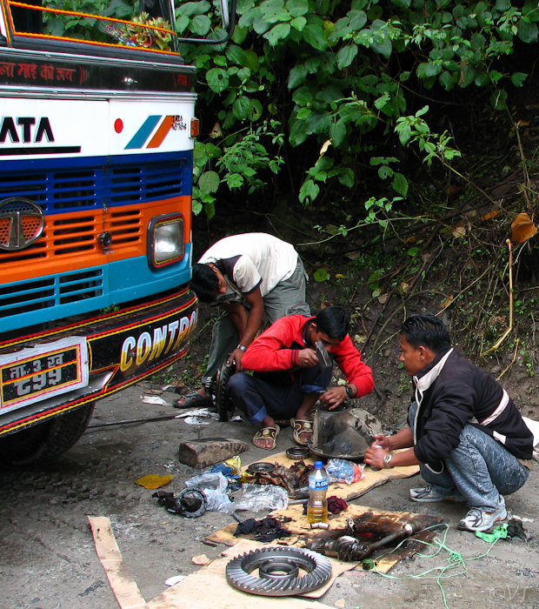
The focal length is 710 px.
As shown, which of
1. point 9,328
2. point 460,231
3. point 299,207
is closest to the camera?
point 9,328

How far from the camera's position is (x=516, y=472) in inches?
134

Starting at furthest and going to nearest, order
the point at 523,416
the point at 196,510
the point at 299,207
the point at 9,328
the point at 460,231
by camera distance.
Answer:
1. the point at 299,207
2. the point at 460,231
3. the point at 523,416
4. the point at 196,510
5. the point at 9,328

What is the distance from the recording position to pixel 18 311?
306 cm

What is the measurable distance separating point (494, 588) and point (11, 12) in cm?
310

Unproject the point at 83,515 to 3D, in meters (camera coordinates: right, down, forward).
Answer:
(-0.93, 1.06, 3.55)

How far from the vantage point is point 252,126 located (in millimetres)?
6496

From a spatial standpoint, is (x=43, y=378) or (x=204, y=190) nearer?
(x=43, y=378)

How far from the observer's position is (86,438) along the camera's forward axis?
4676 mm

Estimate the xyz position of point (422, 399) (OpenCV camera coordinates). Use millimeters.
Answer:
(751, 466, 3463)

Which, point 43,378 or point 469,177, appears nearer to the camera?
point 43,378

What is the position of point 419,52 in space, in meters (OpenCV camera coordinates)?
(1.26, -2.12, 5.95)

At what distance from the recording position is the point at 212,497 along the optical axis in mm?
3682

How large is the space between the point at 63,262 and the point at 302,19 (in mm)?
2972

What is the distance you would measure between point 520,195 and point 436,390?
2688mm

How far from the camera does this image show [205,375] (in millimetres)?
5543

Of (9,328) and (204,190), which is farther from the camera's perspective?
(204,190)

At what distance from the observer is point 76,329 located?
3176mm

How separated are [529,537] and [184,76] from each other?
2817 mm

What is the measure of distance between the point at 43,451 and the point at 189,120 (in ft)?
6.65

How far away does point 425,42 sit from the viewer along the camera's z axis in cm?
593

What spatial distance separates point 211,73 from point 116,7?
2.04m

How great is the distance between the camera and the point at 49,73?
291 cm
